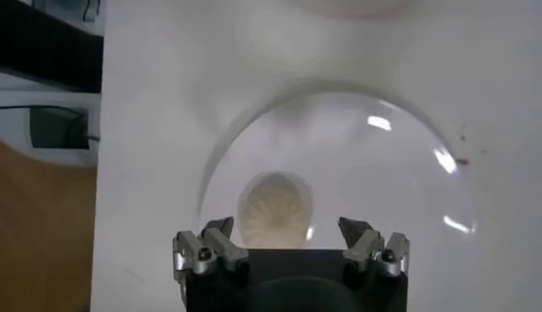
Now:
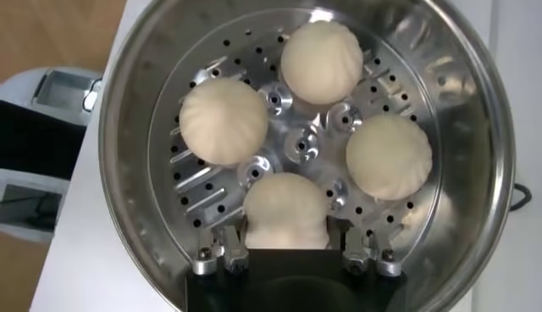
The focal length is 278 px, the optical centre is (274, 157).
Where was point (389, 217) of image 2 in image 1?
out of view
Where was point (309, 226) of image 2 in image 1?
out of view
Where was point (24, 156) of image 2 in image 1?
[41, 56]
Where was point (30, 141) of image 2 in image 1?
[42, 37]
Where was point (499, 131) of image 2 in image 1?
out of view
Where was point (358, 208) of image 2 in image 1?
out of view
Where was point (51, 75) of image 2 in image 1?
out of view
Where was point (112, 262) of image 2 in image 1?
[175, 41]
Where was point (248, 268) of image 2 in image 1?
on the gripper
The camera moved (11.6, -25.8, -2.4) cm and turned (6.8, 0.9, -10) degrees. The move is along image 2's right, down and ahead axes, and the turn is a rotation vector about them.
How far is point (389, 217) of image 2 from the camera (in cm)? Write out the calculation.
Match in image 1: out of view, so can't triangulate
Depth ~ 26.8 cm
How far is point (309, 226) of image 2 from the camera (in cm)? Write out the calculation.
Match in image 1: out of view, so can't triangulate
Depth ~ 22.6 cm
